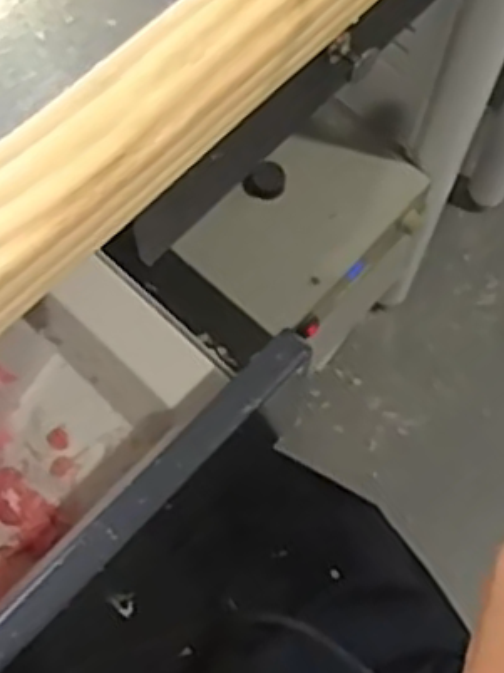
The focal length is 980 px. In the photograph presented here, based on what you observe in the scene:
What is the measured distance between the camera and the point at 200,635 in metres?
0.475

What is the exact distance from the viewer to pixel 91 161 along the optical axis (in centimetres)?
33.8

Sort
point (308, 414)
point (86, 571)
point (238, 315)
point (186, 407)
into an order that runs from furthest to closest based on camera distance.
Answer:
point (308, 414) > point (238, 315) > point (186, 407) > point (86, 571)

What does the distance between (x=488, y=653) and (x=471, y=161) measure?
0.919 m

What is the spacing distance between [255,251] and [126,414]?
1.240 feet

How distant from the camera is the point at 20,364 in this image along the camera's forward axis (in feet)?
1.600

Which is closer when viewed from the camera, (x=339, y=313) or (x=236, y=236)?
(x=236, y=236)

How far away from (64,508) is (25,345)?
0.083 meters

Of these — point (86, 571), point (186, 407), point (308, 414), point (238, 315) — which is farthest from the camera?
point (308, 414)

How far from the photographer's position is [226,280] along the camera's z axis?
2.738 ft

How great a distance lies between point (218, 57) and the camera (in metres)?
0.356

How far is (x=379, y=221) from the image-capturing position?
2.833ft

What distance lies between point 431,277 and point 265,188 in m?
0.408

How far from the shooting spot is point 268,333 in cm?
82.0

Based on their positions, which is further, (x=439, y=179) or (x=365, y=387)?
(x=365, y=387)

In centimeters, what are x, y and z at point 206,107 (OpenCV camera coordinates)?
(-1.7, -8.5, 36.0)

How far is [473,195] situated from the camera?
3.967 feet

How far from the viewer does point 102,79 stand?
0.343 m

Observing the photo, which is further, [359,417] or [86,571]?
[359,417]

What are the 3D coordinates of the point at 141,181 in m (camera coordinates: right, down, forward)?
(-0.040, -0.056, 0.353)

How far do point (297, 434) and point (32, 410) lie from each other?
64.9 cm

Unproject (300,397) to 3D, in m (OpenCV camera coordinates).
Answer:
(0.055, 0.069, 1.135)

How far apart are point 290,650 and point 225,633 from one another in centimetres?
3.1
